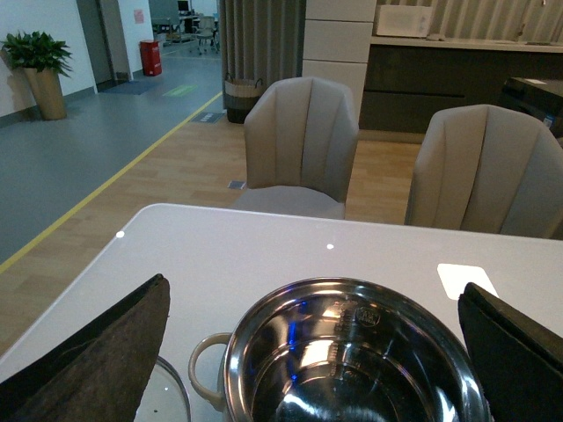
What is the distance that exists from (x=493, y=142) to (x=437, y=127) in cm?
19.2

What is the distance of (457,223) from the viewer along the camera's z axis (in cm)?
122.4

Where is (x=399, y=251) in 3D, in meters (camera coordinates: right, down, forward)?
(0.245, 0.074, 0.722)

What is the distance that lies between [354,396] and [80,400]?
16.10 inches

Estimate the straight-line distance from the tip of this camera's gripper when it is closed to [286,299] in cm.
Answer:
30.6

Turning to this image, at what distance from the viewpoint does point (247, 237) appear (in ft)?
2.47

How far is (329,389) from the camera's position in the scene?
41.6 cm

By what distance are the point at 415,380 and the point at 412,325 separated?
0.06 meters

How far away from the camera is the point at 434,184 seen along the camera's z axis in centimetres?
112.5

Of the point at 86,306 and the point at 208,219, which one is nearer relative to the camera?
the point at 86,306

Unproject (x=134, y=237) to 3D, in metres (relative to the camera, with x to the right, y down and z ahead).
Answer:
(-0.311, 0.046, 0.742)

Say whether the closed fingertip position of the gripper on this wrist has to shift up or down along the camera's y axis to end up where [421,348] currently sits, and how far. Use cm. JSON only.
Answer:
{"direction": "down", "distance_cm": 12.2}

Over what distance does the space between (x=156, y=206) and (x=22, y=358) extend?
44.2 centimetres

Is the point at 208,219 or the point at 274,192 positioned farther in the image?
the point at 274,192

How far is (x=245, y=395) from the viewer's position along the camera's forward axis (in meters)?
0.32

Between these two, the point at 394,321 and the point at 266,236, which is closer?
the point at 394,321

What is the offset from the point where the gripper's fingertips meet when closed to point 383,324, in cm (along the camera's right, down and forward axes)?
(11.0, 10.5, 30.7)

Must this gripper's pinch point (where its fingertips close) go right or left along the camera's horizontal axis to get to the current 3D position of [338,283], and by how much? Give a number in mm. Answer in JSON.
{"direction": "right", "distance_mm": 60}

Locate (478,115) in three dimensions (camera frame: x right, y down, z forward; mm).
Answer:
(609, -310, 1074)

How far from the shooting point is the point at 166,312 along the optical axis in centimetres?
10.0

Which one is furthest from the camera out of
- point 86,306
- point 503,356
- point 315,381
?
point 86,306

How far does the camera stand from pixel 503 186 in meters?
1.13

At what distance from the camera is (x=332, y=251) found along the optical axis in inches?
28.29

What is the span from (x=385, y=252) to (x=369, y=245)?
3.6 centimetres

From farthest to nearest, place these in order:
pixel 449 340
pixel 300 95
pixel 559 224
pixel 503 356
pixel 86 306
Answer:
pixel 300 95 → pixel 559 224 → pixel 86 306 → pixel 449 340 → pixel 503 356

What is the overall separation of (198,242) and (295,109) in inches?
34.49

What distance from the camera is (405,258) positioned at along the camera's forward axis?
704 mm
